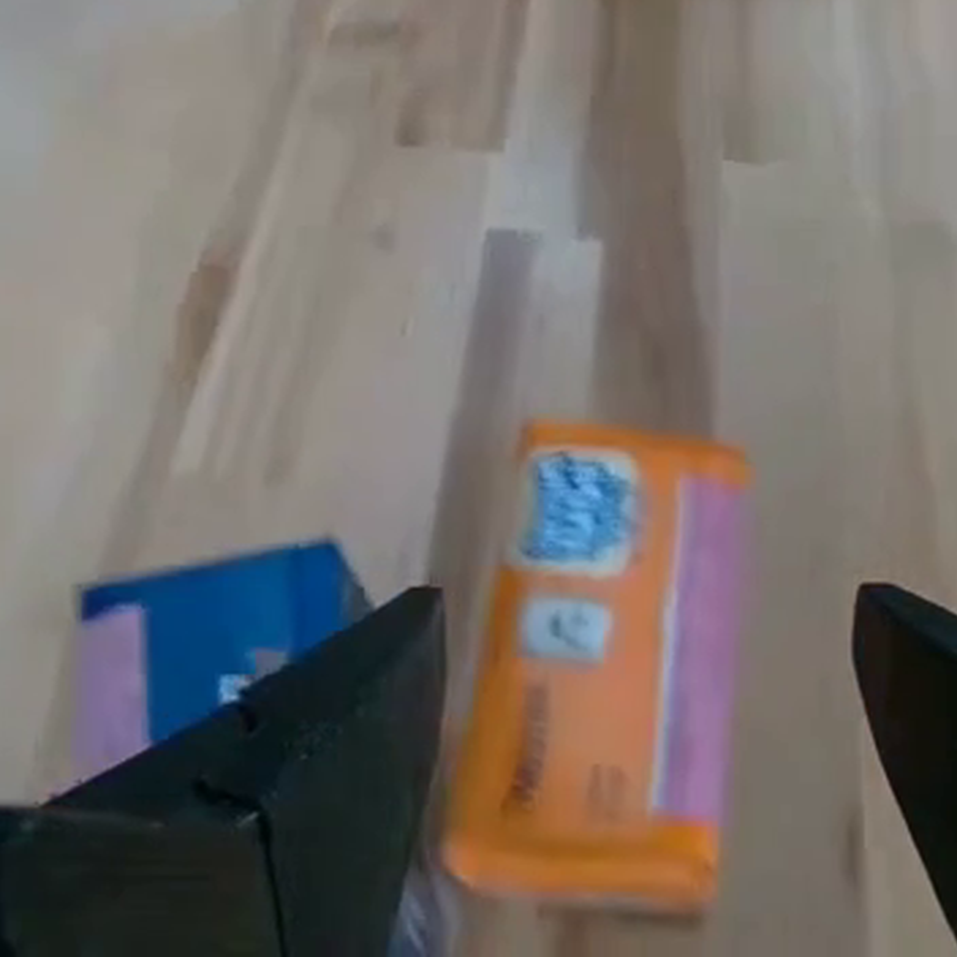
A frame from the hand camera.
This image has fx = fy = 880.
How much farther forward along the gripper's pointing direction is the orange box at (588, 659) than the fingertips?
Estimated 18 millimetres.
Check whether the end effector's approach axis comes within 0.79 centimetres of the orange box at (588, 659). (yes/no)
No
